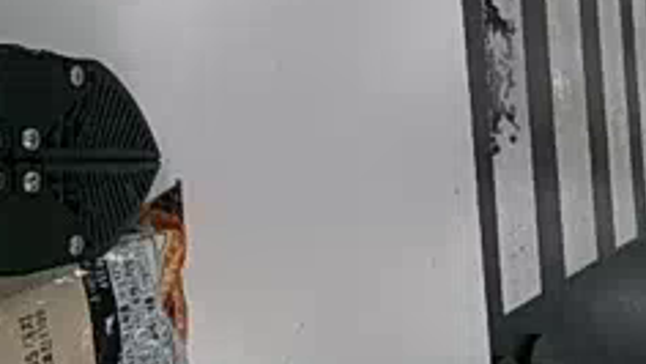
Which is closer to the camera if you compare pixel (480, 168) and pixel (182, 275)?
Answer: Pixel (182, 275), I think.
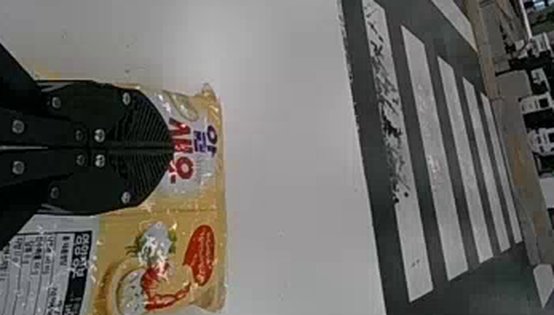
Which is closer to the camera if you compare the yellow bag near (200, 274) and pixel (428, 131)?
Answer: The yellow bag near (200, 274), I think.
